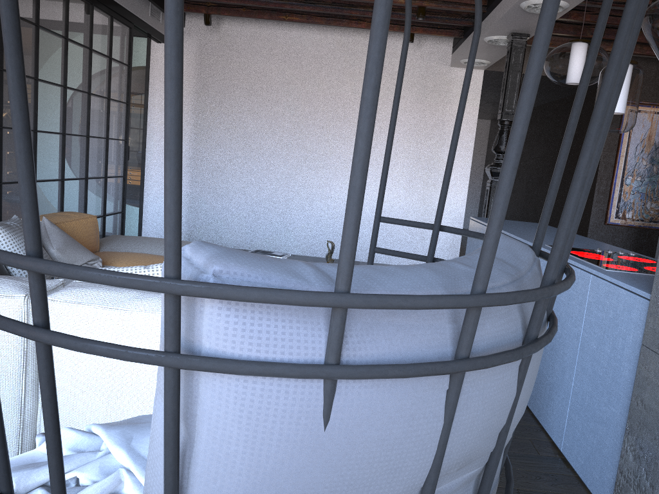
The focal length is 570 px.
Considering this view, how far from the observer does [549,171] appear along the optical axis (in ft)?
27.8

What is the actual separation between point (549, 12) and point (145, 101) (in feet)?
23.3

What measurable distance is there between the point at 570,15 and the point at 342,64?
8.63 ft

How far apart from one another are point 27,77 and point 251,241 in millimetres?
3439

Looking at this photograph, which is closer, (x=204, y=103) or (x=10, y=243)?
(x=10, y=243)

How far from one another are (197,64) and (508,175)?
693cm

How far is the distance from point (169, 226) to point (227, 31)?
273 inches

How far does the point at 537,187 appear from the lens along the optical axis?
8968mm

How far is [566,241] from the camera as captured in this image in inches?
21.0

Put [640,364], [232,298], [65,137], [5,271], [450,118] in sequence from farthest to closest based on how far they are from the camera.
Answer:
[450,118] → [65,137] → [5,271] → [640,364] → [232,298]

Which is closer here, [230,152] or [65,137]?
[65,137]

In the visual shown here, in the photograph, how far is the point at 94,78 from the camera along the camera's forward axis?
16.8 ft

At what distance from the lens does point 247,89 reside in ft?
22.4

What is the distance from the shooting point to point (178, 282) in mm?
394

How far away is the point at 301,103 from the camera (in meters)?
6.82

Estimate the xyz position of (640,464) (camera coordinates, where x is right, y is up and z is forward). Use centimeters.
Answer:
(102, -70, 187)

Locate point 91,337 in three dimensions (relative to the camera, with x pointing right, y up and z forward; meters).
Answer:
(-0.79, -0.29, 1.88)

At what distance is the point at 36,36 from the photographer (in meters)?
4.13

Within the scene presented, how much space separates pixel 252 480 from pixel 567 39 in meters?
6.55

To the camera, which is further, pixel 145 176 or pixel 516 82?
pixel 145 176

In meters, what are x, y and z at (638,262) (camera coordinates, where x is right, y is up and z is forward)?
(1.51, -0.06, 2.78)

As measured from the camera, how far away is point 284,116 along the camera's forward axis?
22.5 ft

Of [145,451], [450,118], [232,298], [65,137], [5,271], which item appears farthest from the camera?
[450,118]
